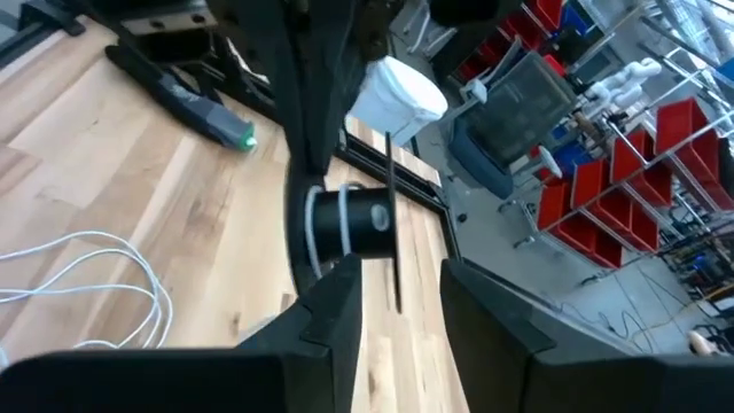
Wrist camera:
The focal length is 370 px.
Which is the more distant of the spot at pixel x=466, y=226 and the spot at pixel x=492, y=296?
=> The spot at pixel x=466, y=226 is the more distant one.
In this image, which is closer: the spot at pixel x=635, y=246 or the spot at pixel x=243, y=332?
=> That's the spot at pixel x=243, y=332.
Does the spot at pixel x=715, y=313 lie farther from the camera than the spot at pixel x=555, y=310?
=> Yes
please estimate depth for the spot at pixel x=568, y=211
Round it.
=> Close to 2.9 m.
